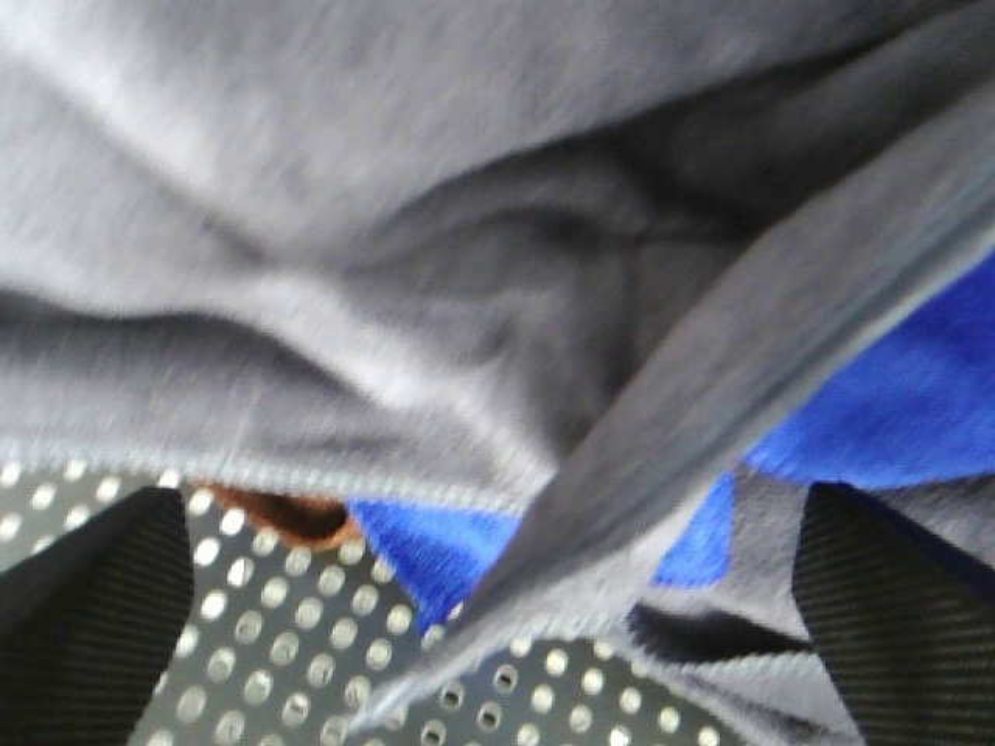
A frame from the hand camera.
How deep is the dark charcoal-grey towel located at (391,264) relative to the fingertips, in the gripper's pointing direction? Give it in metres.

0.013 metres along the approach axis.

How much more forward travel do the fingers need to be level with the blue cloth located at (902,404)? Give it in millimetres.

Still 13 millimetres.

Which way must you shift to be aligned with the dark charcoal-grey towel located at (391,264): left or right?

Easy: left.

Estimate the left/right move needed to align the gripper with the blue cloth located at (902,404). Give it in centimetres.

About 6.7 centimetres to the right.

